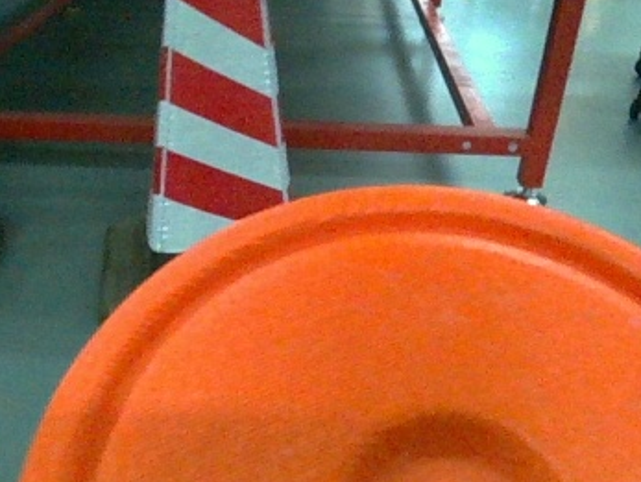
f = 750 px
(1) What's the range from the camera to the spot at pixel (544, 192)? Give it in feet.
Solution: 4.9 ft
(2) What is the distance between the camera and the spot at pixel (562, 8)? Give it in feet.
Solution: 4.0 ft
(3) Compute the depth of the spot at pixel (453, 141) in camera coordinates. Give it in feet.
Solution: 4.5 ft
(4) dist the spot at pixel (562, 8) to the spot at pixel (263, 48)? Give it in feet.
Solution: 1.8 ft
(5) Need to know the nearer one: the spot at pixel (263, 48) or the spot at pixel (361, 174).
Solution: the spot at pixel (263, 48)
